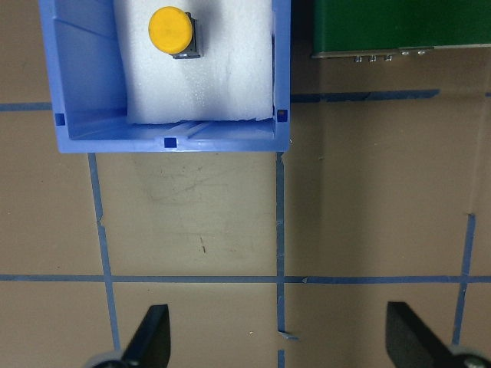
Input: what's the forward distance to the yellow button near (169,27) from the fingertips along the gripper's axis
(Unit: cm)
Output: 16.8
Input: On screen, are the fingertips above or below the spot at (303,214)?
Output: below
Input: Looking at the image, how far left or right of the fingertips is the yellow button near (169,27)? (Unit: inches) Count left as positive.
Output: 3.2
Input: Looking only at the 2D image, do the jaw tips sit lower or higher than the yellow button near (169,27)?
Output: lower
